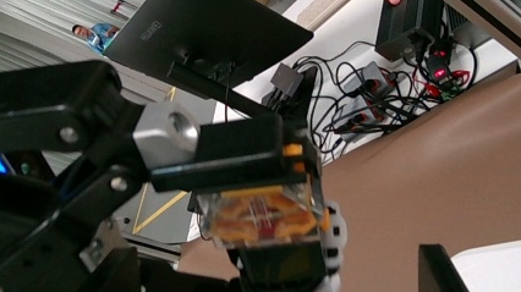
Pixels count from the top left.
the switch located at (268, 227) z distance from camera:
22.1 centimeters
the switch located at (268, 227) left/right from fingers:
Left 0.8 centimeters
